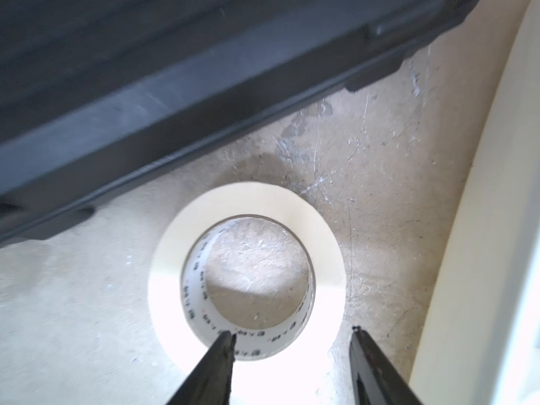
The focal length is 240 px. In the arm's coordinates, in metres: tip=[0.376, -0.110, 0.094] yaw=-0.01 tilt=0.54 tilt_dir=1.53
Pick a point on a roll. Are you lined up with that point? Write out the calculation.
Roll: pixel (281, 353)
Going straight down, the gripper lands at: (295, 291)
Gap right in the picture ~ -0.009 m
Gap up in the picture ~ -0.024 m
Picture right, in the arm's axes = (cos(yaw), sin(yaw)) = (cos(-0.01), sin(-0.01)) = (1.000, -0.010)
Picture up, in the arm's axes = (-sin(yaw), cos(yaw)) = (0.010, 1.000)
Move = gap right * picture right + gap up * picture up = -0.009 * (1.000, -0.010) + (-0.024) * (0.010, 1.000) = (-0.009, -0.024) m
New position = tip + move = (0.376, -0.110) + (-0.009, -0.024) = (0.367, -0.134) m
Distance to move = sqrt((-0.009)**2 + (-0.024)**2) = 0.026 m
Lined up (within 0.02 m)? 0.026 >= 0.02, so no
